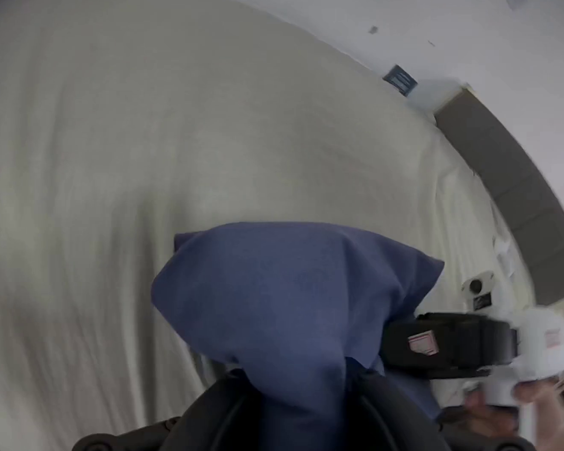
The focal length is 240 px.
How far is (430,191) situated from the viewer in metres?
0.405

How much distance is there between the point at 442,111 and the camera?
0.994 meters

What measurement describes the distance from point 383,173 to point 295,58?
321 millimetres

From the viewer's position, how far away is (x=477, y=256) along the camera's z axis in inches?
15.66

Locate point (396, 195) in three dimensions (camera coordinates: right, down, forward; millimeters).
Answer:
(157, -44, 311)

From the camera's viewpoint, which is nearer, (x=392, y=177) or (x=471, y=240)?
(x=392, y=177)

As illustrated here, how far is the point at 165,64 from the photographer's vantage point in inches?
8.86

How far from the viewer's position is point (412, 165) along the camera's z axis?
0.424 m

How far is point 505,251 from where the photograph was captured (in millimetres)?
529

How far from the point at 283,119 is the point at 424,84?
1335 mm

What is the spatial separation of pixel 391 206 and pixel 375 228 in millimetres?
63

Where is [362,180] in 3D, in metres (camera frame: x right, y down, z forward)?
(0.096, -0.057, 0.282)

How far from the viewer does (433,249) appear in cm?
29.9

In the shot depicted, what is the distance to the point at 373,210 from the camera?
0.260 metres

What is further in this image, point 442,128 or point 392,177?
point 442,128

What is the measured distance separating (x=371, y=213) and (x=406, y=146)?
12.45 inches

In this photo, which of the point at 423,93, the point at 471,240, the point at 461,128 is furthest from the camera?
the point at 423,93

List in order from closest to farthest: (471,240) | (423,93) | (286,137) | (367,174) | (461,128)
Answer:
(286,137) → (367,174) → (471,240) → (461,128) → (423,93)

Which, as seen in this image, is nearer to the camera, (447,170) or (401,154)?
(401,154)

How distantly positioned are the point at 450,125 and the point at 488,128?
204 millimetres

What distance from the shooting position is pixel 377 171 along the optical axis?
0.318 m

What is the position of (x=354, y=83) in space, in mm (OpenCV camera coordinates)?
(180, -383, 557)

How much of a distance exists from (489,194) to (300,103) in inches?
35.98
